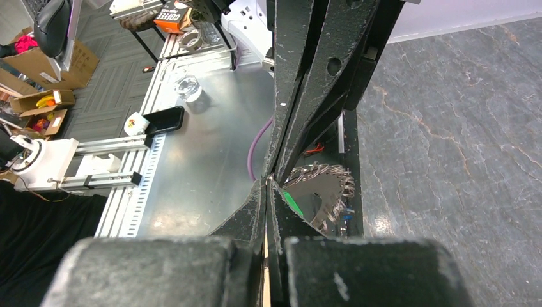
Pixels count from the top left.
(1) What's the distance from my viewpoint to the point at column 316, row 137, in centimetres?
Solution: 19.8 centimetres
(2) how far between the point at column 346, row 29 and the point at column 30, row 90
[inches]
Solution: 128.5 inches
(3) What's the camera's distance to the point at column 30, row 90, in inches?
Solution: 97.6 inches
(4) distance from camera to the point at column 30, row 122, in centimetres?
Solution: 237.4 centimetres
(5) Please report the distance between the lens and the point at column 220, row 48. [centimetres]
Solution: 85.5 centimetres
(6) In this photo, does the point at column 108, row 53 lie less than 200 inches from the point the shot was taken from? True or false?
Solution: True
